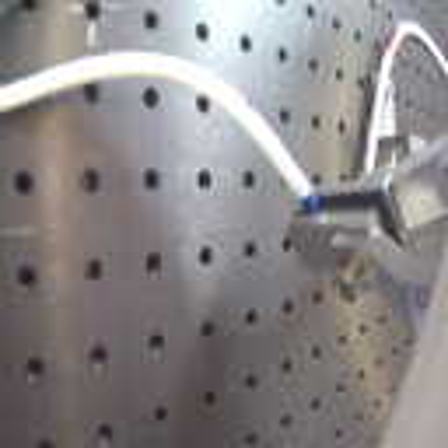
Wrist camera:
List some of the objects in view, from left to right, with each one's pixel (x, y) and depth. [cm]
1. white cable: [15, 96], 10.3 cm
2. white cable: [407, 29], 26.0 cm

